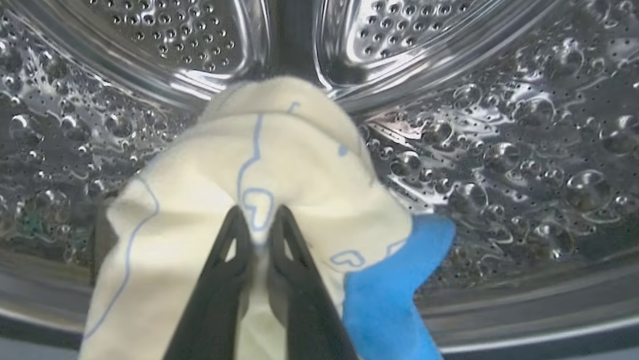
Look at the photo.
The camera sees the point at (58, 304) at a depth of 6.2 in.
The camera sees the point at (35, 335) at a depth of 5.6 in.
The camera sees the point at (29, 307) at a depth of 5.8 in.
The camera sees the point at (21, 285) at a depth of 5.9 in.
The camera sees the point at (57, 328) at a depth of 6.0 in.
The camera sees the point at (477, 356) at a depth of 6.6 in.
